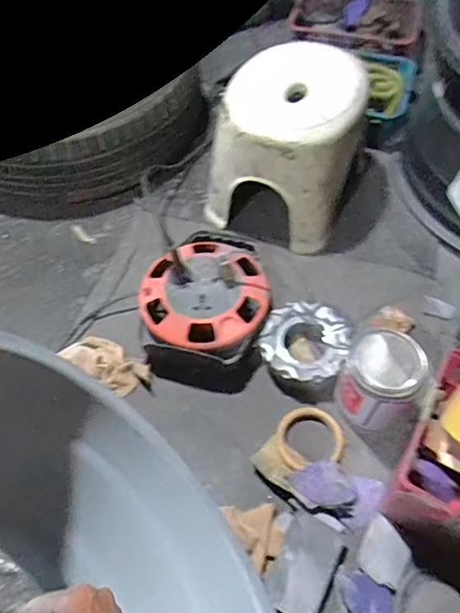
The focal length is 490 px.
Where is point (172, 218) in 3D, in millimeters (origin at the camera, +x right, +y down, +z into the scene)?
(-108, -166, 924)

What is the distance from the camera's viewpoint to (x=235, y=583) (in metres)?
0.509

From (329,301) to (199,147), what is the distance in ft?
1.404

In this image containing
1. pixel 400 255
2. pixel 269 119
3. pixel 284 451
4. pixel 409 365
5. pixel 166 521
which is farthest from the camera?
pixel 400 255

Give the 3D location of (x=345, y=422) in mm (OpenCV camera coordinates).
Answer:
(169, 169, 711)

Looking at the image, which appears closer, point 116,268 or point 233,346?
point 233,346

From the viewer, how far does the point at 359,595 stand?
0.588 meters

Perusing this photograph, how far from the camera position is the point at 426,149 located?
2.802ft

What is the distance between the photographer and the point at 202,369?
75.2 cm

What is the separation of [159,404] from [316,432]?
0.773ft

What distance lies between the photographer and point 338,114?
73.2 cm

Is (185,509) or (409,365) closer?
(185,509)

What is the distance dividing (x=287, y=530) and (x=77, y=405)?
0.312m

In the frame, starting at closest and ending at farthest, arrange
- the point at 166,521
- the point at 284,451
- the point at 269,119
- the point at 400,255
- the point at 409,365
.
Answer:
1. the point at 166,521
2. the point at 409,365
3. the point at 284,451
4. the point at 269,119
5. the point at 400,255

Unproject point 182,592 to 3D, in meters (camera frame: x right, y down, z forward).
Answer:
(-0.050, 0.301, 0.514)

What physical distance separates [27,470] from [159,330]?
0.881 ft

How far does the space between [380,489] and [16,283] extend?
67.6cm

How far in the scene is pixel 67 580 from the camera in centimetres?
54.0

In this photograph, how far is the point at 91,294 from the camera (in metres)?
0.849

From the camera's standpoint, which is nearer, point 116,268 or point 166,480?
point 166,480

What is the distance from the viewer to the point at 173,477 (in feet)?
1.808

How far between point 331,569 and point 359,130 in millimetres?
632

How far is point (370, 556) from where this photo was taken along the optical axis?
62.5 cm
